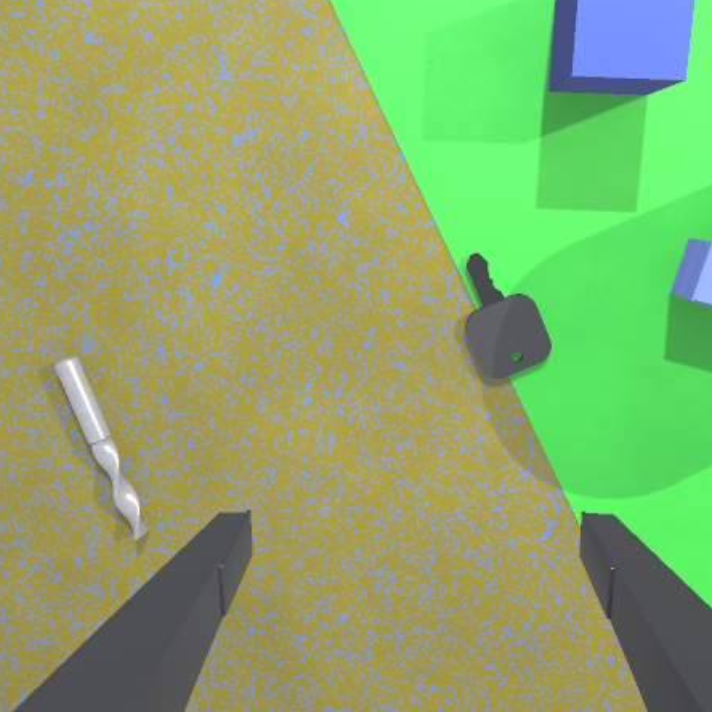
**Where's the block at pixel (623, 23) relative to the claw, left or right?**
Right, as far as I can tell.

**how much to move the arm left or right and up or down so it lines up with the key**
That's 3.2 cm right and 1.2 cm up.

**Robot: what's my move to the spot at (180, 297) in my own frame, on all axes?**
Shift 8.6 cm left, 2.2 cm up and 13.2 cm forward.

**How far are the fingers' ends from the drill bit?**
Around 17.2 cm, I'd say.

**my fingertips and the spot at (395, 436), less than 9 cm apart?**
No

**How far in front of the tool tip does the key sit along the approach axis, ignoring sideways offset?**
About 13.0 cm along the axis.

